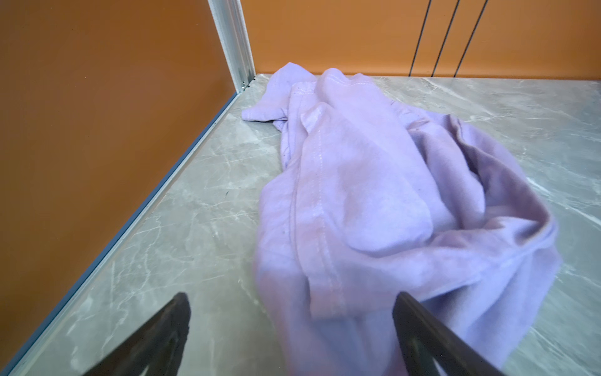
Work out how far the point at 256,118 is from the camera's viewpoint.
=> 0.321 meters
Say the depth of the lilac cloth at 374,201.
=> 0.139 meters
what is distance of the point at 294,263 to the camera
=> 0.150 meters
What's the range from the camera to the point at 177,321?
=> 0.083 meters
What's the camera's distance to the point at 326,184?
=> 0.167 meters
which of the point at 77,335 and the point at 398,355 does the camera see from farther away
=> The point at 77,335
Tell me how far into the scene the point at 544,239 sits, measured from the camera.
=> 0.104 meters
